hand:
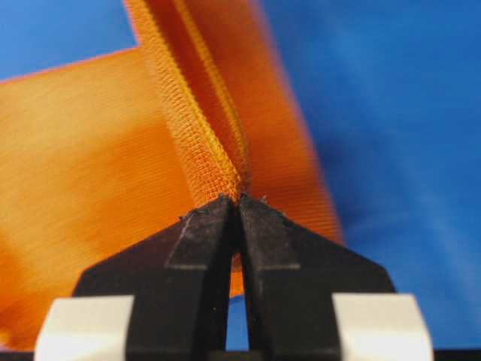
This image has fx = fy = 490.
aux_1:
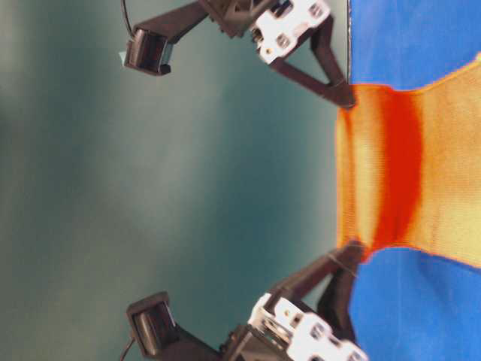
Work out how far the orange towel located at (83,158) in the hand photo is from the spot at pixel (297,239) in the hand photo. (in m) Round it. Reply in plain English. My estimate is 0.17 metres.
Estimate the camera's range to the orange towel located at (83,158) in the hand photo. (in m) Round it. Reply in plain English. About 0.25 metres from the camera.
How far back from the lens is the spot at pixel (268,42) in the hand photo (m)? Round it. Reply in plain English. 0.28 metres from the camera.
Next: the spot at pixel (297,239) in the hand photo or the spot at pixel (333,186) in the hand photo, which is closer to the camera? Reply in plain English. Should be the spot at pixel (297,239) in the hand photo.
